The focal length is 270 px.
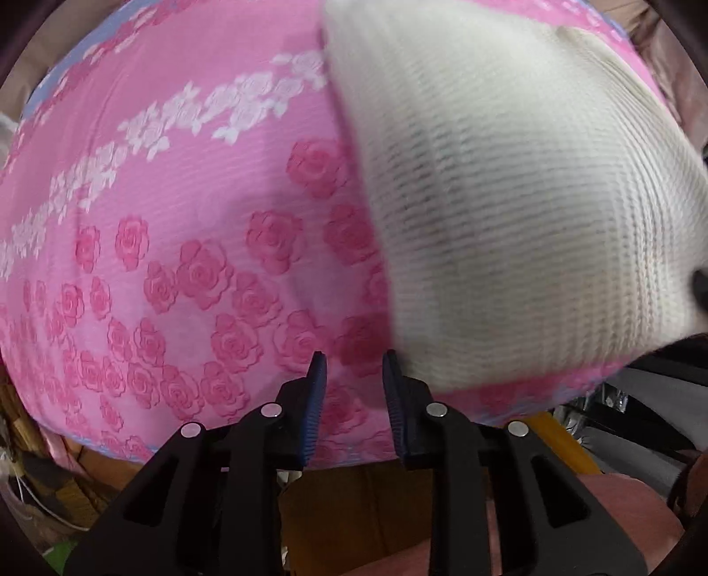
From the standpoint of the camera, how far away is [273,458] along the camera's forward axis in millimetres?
63

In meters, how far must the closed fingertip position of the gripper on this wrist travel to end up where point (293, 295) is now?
0.048

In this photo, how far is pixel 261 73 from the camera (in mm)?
138

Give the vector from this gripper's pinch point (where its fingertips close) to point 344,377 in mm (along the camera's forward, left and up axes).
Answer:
(16, 5, -13)

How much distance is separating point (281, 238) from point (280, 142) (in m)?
0.060

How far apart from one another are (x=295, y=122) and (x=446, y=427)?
0.565 ft

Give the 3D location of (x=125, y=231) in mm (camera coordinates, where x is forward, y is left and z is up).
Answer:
(139, 162, 42)

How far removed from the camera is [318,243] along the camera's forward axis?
145mm

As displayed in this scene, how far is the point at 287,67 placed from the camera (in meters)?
0.139

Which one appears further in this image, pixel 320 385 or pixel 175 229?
pixel 175 229

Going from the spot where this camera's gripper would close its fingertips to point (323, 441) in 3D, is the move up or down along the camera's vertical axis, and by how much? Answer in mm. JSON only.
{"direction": "down", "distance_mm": 56}

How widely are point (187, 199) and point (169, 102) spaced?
98 millimetres

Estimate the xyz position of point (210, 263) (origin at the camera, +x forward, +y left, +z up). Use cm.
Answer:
(14.3, 8.3, 1.6)

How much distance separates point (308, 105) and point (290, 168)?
4.7cm

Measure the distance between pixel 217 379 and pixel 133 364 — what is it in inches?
2.98

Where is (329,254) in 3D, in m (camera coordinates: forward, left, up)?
(0.145, 0.012, 0.020)

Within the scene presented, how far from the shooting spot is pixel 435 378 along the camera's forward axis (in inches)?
4.91

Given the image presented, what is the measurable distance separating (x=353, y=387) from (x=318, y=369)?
0.049m

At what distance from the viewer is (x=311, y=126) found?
0.142 metres

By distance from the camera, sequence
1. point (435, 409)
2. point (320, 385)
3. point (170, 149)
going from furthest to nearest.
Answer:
point (170, 149) → point (320, 385) → point (435, 409)

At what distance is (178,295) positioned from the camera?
0.471 feet

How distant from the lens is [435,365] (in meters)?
0.124

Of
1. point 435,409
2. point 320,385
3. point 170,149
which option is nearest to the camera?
point 435,409

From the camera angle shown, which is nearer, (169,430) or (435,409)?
(435,409)

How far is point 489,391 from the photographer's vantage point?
0.146m

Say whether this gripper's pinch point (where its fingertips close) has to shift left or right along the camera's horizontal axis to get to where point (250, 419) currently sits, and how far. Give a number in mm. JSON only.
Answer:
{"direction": "left", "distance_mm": 31}

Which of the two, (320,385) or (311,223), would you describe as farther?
(311,223)
